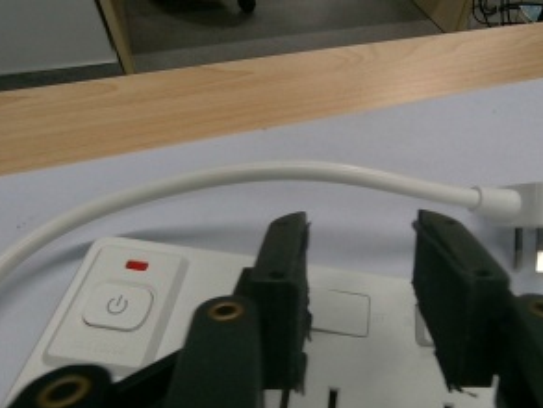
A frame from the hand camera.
Is it false that the white power strip sits left of the photo's centre?
Answer:
Yes
If only the right half of the picture were blacked out, would the switch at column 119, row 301 be mostly blacked out too?
Answer:
No
After turning the image a quarter turn counterclockwise, would the switch sit below or above the white power strip?
Answer:
Below
